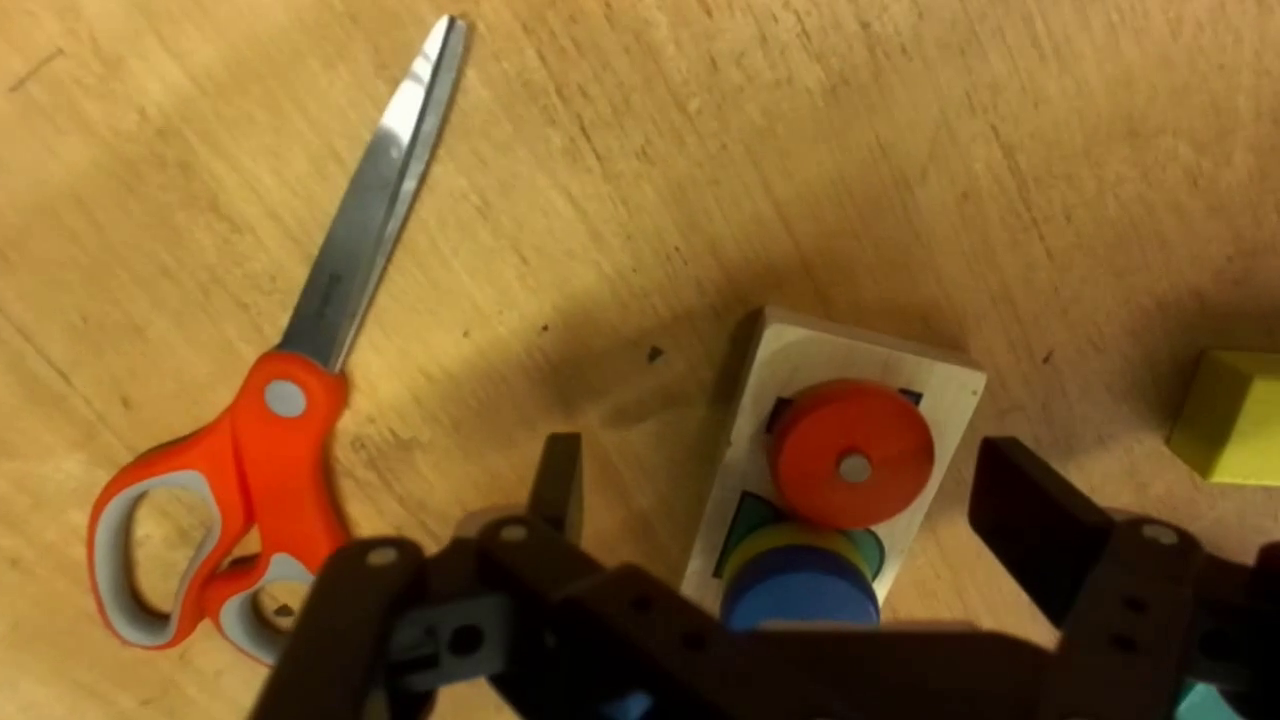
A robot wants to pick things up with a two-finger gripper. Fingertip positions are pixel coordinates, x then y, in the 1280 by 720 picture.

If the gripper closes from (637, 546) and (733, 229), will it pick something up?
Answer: No

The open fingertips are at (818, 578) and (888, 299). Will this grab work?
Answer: Yes

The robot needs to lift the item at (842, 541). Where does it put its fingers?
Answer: [[673, 446], [965, 512]]

